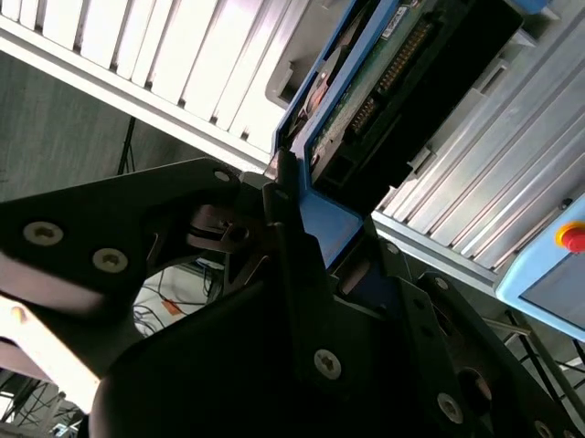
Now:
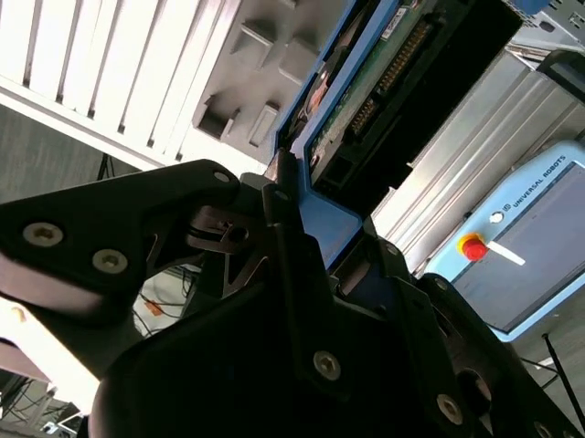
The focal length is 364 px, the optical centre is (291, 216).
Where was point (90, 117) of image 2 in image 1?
[148, 88]
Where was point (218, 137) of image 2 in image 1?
hidden
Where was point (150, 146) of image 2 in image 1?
[213, 123]
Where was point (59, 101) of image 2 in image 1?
[113, 70]
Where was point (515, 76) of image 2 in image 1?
out of view
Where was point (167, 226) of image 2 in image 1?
on the gripper
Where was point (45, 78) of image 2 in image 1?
[99, 42]
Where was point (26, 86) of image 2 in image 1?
[77, 52]
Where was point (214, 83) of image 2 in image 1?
[295, 48]
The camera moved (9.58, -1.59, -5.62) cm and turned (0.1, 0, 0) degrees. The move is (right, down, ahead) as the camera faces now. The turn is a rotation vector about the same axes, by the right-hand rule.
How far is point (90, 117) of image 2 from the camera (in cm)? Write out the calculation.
In image 1: (148, 88)
Lens distortion: small
Without the rotation = (148, 88) rotated by (-0.1, 0, 0) degrees = (148, 89)
Shift in x = 148 - 90 = 58 px
Pixels from centre = 148 - 291 = -143 px
Depth = (focal length × move right - pixels from centre × move ahead) / shift = (364 × 9.58 - (-143) × (-5.62)) / 58 = (3487.12 - 803.66) / 58 = 2683.46 / 58 = 46.3 cm
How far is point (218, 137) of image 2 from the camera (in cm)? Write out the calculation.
In image 1: hidden, so can't triangulate
Depth ≈ 42.5 cm
